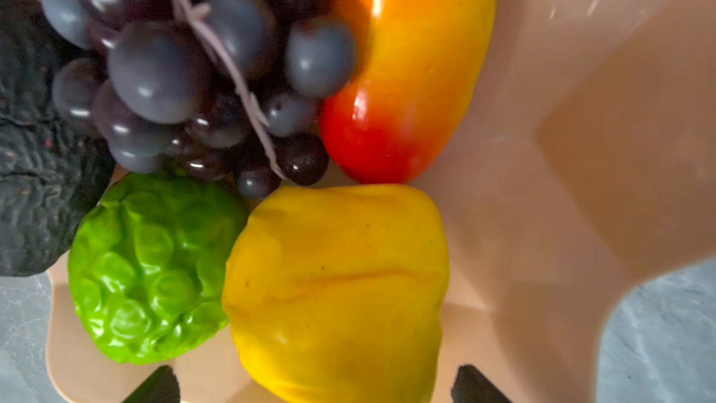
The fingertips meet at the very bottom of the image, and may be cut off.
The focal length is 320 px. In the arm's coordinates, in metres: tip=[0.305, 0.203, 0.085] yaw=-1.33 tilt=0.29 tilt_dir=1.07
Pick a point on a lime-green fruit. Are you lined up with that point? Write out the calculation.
Lime-green fruit: at (154, 241)
Spot straight below the gripper: (323, 384)
Gap right in the image ≈ -0.054 m
Gap up in the image ≈ 0.038 m
Image right, in the arm's axes = (cos(yaw), sin(yaw)) = (cos(-1.33), sin(-1.33)) = (0.238, -0.971)
Image up, in the arm's axes = (-sin(yaw), cos(yaw)) = (0.971, 0.238)
Move = gap right * image right + gap up * image up = -0.054 * (0.238, -0.971) + 0.038 * (0.971, 0.238) = (0.024, 0.061) m
New position = tip + move = (0.305, 0.203) + (0.024, 0.061) = (0.329, 0.264) m
Distance to move = sqrt(0.024^2 + 0.061^2) = 0.066 m
Lined up (within 0.02 m)? 0.066 >= 0.02, so no
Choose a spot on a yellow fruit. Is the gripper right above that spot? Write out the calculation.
Yellow fruit: at (338, 268)
Spot straight below the gripper: (323, 384)
Gap right in the image ≈ 0.004 m
Gap up in the image ≈ 0.037 m
Image right, in the arm's axes = (cos(yaw), sin(yaw)) = (cos(-1.33), sin(-1.33)) = (0.238, -0.971)
Image up, in the arm's axes = (-sin(yaw), cos(yaw)) = (0.971, 0.238)
Move = gap right * image right + gap up * image up = 0.004 * (0.238, -0.971) + 0.037 * (0.971, 0.238) = (0.037, 0.005) m
New position = tip + move = (0.305, 0.203) + (0.037, 0.005) = (0.342, 0.208) m
Distance to move = sqrt(0.037^2 + 0.005^2) = 0.037 m
Lined up (within 0.02 m)? 0.037 >= 0.02, so no
